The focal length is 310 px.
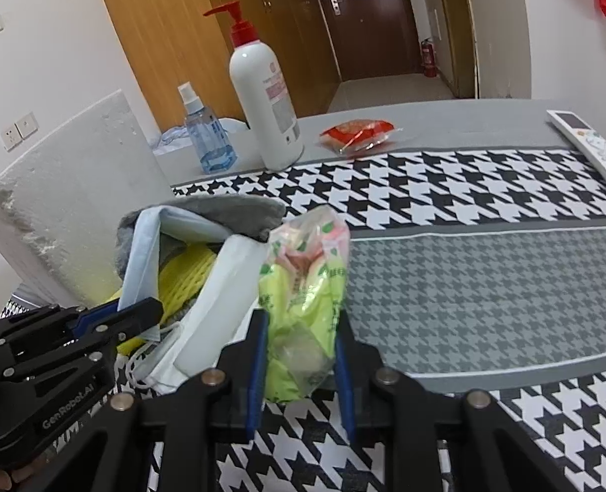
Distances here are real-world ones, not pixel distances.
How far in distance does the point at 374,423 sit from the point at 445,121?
0.369 m

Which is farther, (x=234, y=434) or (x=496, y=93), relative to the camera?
(x=496, y=93)

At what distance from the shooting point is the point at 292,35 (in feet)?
6.309

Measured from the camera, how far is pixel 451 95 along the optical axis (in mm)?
2337

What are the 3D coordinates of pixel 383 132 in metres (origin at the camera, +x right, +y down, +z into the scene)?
(0.086, -0.121, 0.304)

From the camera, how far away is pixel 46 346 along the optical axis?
0.434 ft

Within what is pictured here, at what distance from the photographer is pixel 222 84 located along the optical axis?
4.192 ft

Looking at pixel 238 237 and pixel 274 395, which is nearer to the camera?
pixel 274 395

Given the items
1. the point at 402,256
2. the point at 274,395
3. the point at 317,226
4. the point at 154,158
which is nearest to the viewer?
the point at 274,395

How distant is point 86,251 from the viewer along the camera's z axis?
8.64 inches

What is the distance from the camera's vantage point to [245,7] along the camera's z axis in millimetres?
1260

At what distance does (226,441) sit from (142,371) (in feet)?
0.485

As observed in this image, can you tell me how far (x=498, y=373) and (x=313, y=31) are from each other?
3225 millimetres

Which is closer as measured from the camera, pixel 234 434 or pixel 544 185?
pixel 234 434

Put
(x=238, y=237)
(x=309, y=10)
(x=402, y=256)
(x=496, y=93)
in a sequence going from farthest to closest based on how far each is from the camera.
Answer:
(x=309, y=10)
(x=496, y=93)
(x=238, y=237)
(x=402, y=256)

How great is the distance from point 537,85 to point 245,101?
1.228m

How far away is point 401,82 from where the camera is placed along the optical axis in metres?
2.893

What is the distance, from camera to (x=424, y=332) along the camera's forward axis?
0.156 m

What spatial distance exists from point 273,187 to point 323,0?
365.3cm

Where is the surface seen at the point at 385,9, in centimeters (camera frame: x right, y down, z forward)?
(95.0, -267.7, 261.3)

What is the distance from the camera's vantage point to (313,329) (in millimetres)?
110

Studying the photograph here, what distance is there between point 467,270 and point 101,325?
22.3 cm

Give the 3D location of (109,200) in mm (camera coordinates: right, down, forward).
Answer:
(-182, -42, 244)
